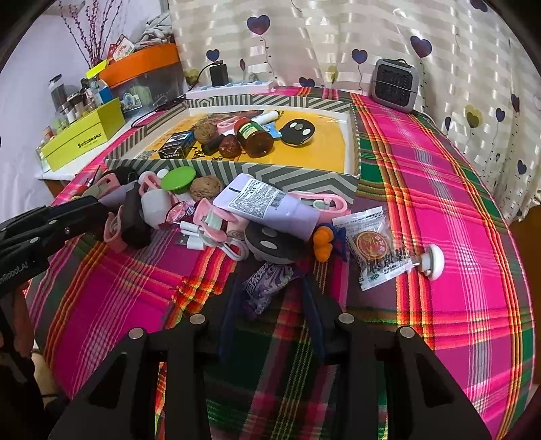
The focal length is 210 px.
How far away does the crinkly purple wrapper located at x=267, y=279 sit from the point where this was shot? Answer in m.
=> Close to 0.119 metres.
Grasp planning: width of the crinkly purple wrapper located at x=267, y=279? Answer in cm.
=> Looks like 1.7 centimetres.
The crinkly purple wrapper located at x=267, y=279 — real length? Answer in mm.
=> I'd say 36 millimetres.
